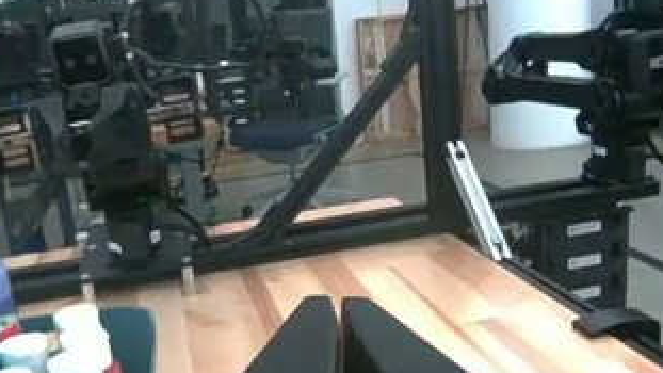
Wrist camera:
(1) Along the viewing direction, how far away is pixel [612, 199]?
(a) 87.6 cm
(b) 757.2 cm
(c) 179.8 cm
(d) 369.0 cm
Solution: (a) 87.6 cm
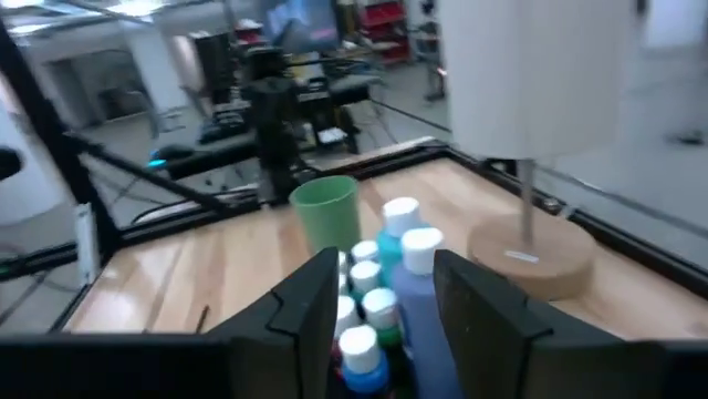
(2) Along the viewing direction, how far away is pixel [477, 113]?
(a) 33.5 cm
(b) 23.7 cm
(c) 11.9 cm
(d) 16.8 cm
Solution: (a) 33.5 cm
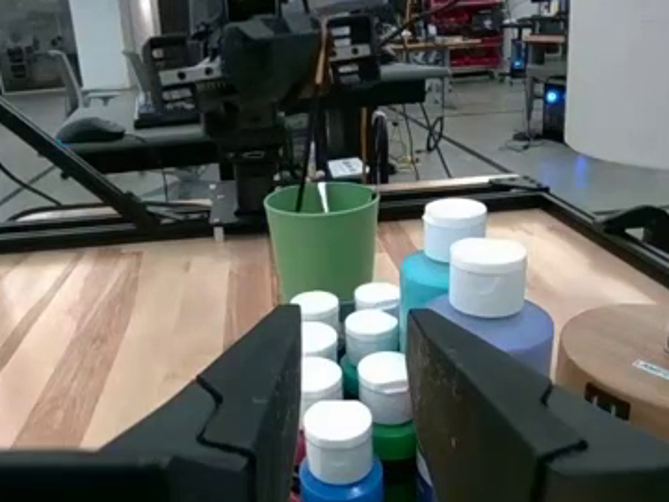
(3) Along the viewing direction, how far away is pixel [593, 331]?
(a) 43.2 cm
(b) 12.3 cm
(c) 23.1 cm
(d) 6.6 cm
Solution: (a) 43.2 cm
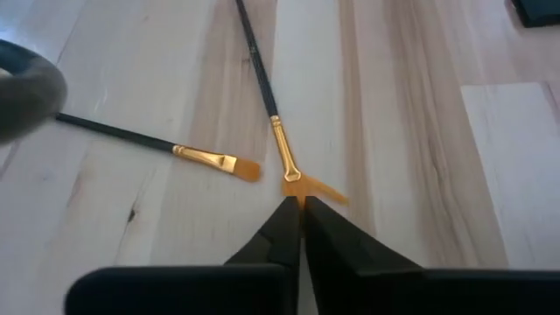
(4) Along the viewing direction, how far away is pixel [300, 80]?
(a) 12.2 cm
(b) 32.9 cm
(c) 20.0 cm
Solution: (a) 12.2 cm
